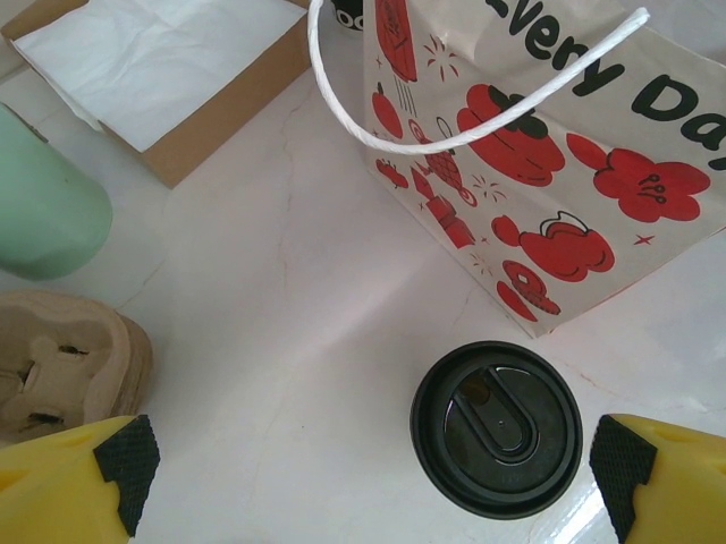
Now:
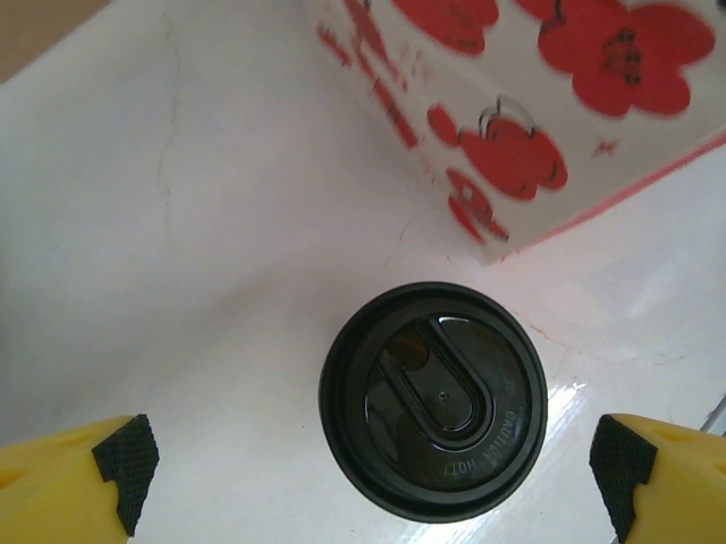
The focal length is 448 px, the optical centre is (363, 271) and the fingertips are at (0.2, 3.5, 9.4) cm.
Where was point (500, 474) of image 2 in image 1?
[544, 483]
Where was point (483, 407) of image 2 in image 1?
[530, 433]
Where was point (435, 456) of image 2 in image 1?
[495, 467]
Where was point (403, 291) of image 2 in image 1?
[471, 347]
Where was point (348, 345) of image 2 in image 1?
[432, 385]
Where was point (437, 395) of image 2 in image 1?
[497, 423]
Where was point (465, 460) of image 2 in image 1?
[518, 472]
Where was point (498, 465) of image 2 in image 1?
[542, 476]
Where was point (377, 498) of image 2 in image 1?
[453, 496]
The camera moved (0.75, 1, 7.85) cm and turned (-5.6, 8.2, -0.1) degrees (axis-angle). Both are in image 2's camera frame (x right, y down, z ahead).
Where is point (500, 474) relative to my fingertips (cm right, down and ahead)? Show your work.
Match in image 1: (544, 483)
Lens distortion: small
With the camera's turn undone = (544, 483) rotated by (5.6, -8.2, 0.1) degrees = (467, 424)
Parallax in y = 424 - 474 = -50 px
Pixels from centre = 424 - 271 = 153 px
Depth = (focal length · move down - pixels from centre · move ahead) / parallax = (448 · 1 - 153 · 7.85) / (-50) = (448 - 1201.05) / (-50) = -753.05 / (-50) = 15.1 cm
Right of the camera = (x - centre x) · depth / focal length = (500 - 363) · 15.1 / 448 = 4.6 cm
Down from the camera = (y - centre y) · depth / focal length = (474 - 271) · 15.1 / 448 = 6.8 cm
Offset = (right, down, depth) - fingertips = (4.6, 6.8, 15.1) - (0.2, 3.5, 9.4) = (4.4, 3.3, 5.7) cm
Would the fingertips close on that exact spot? no
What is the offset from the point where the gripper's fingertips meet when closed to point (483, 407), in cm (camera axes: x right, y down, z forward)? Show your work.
Match in image 1: (530, 433)
Lens distortion: small, but the shift is too small to rely on once the turn is undone
Estimated depth ≈ 16.2 cm
Right of the camera = (x - centre x) · depth / focal length = (483 - 363) · 16.2 / 448 = 4.3 cm
Down from the camera = (y - centre y) · depth / focal length = (407 - 271) · 16.2 / 448 = 4.9 cm
Offset = (right, down, depth) - fingertips = (4.3, 4.9, 16.2) - (0.2, 3.5, 9.4) = (4.1, 1.4, 6.8) cm
Would the fingertips close on that exact spot? no
